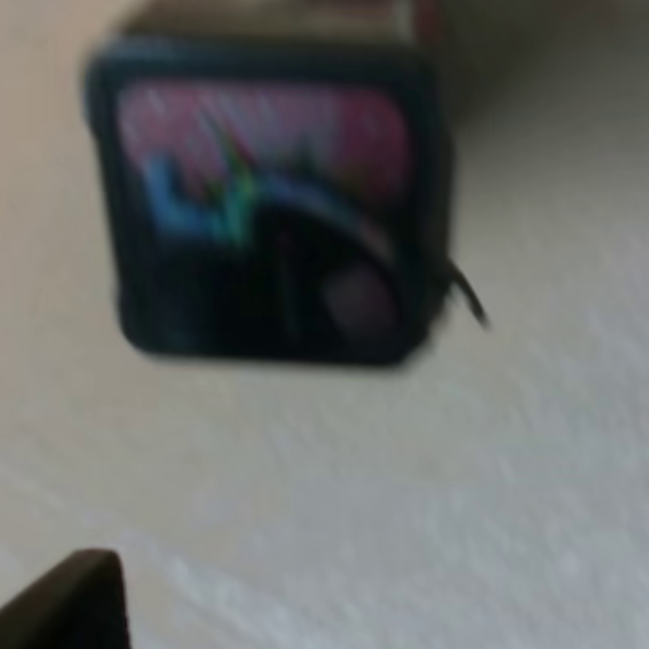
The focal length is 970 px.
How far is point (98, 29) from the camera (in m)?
0.186
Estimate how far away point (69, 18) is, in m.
0.185
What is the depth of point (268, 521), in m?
0.249
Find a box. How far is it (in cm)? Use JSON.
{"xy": [266, 204], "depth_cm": 12.0}
